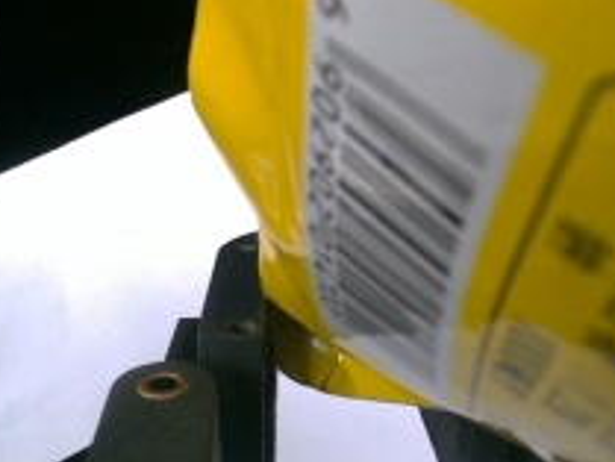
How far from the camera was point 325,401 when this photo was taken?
0.239 m

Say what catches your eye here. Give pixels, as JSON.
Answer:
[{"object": "pouch", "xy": [610, 122]}]

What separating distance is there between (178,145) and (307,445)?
0.214 m

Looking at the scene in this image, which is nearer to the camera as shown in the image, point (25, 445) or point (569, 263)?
point (569, 263)

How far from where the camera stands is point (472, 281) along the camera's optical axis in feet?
0.172

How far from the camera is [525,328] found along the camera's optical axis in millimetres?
52

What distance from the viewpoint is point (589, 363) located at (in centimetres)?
5.0

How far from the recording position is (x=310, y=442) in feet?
0.749

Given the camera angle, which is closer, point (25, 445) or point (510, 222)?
point (510, 222)

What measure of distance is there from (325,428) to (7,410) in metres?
0.143

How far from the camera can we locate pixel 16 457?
253 mm

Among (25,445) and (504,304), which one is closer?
(504,304)

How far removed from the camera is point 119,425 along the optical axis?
0.215 feet

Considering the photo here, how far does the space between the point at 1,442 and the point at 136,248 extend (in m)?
0.110

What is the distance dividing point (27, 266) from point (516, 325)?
0.329 meters

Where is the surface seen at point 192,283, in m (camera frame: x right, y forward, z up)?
(-0.054, 0.299, -0.025)

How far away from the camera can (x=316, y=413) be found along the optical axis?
0.237 metres

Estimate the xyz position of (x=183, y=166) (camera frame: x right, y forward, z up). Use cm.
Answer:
(-7.0, 36.5, 3.7)
